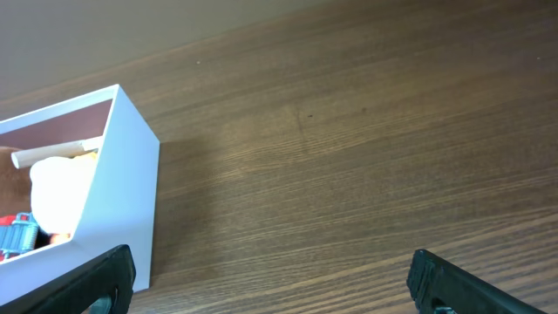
What's the sideways correction so the jaws line up with the brown plush at pixel (14, 177), in meters? Reply in plain English.
=> For the brown plush at pixel (14, 177): 0.252 m to the left.
Depth estimate for the brown plush at pixel (14, 177), please. I need it in meters. Reply in plain English.
=> About 0.268 m.
